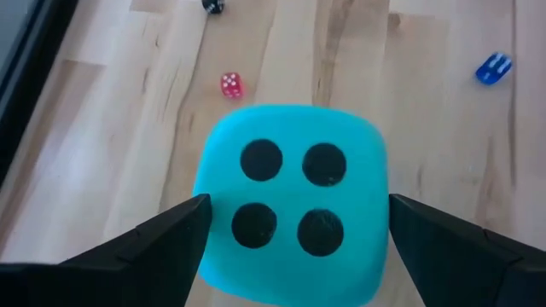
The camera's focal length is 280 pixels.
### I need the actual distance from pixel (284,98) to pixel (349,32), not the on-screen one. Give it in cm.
7.2 cm

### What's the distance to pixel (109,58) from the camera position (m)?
It's roughly 0.231 m from the lens.

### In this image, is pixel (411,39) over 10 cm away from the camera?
yes

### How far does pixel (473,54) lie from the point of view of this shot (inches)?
Pixel (473,54) sits about 7.6 in away.

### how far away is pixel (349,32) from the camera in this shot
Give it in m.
The camera is 0.209 m from pixel (349,32).

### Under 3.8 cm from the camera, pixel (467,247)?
no

